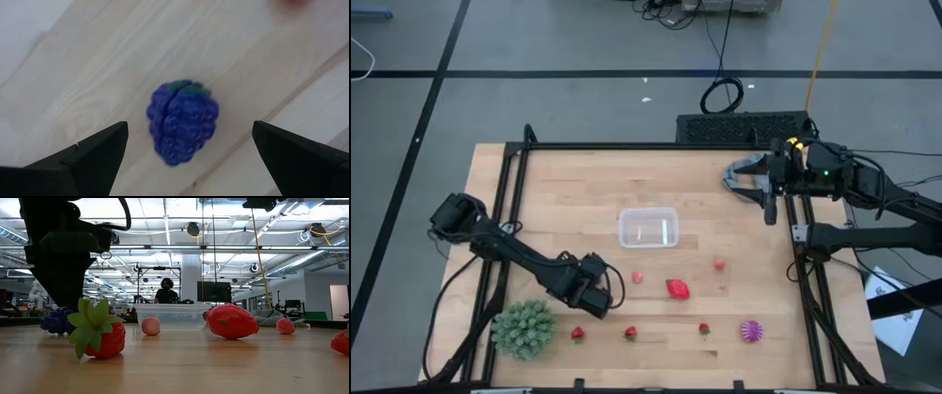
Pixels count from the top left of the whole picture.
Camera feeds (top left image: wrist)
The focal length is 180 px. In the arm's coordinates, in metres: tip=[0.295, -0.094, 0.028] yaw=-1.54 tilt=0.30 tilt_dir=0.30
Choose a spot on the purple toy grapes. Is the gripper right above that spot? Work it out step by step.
Purple toy grapes: pixel (183, 129)
Where the gripper would land: (192, 130)
Gap right in the image ≈ -0.006 m
Gap up in the image ≈ 0.000 m
Image right, in the arm's axes = (cos(yaw), sin(yaw)) = (cos(-1.54), sin(-1.54)) = (0.031, -1.000)
Image up, in the arm's axes = (-sin(yaw), cos(yaw)) = (1.000, 0.031)
Move = gap right * image right + gap up * image up = -0.006 * (0.031, -1.000) + 0.000 * (1.000, 0.031) = (0.000, 0.006) m
Goal = tip + move = (0.295, -0.094) + (0.000, 0.006) = (0.295, -0.088) m
Length of the move = sqrt(0.000^2 + 0.006^2) = 0.006 m
Lined up (within 0.02 m)? 0.006 < 0.02, so yes
